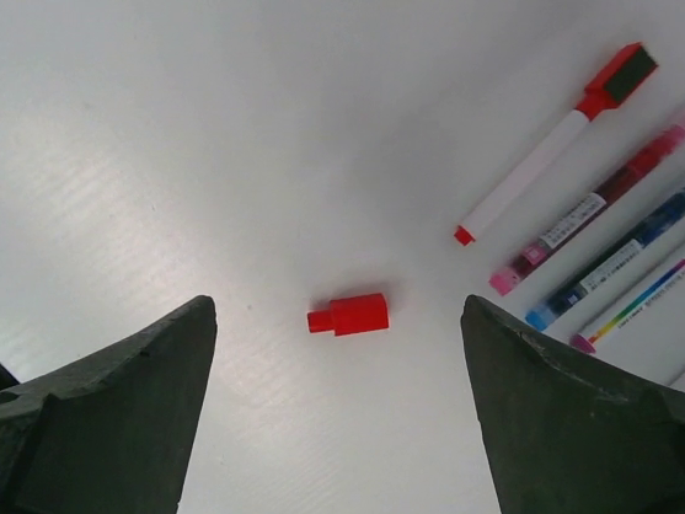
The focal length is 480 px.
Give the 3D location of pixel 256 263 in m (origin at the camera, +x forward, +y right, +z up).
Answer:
(0.203, -0.036, -0.003)

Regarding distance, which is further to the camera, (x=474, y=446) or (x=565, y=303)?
(x=474, y=446)

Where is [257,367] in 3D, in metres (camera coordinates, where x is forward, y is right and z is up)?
(0.214, -0.038, -0.049)

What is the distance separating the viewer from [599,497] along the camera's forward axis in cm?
7.2

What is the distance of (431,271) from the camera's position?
0.688 ft

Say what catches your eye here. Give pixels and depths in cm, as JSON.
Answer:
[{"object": "desk", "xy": [132, 101], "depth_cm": 18.4}, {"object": "red cap", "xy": [349, 316], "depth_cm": 20.1}]

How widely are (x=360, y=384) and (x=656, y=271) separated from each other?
0.143 metres

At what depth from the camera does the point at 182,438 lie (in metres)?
0.117

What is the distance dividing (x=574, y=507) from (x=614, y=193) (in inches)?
6.28

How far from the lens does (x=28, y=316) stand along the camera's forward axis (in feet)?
0.659

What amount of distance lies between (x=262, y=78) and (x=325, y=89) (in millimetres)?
25

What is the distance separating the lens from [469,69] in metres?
0.191

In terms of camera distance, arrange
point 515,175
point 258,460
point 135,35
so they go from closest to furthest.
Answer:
point 135,35 < point 515,175 < point 258,460

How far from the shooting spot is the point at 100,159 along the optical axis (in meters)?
0.188

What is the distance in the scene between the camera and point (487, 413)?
12.4 centimetres

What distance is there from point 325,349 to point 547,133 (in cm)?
13.3

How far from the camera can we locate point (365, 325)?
0.662 ft
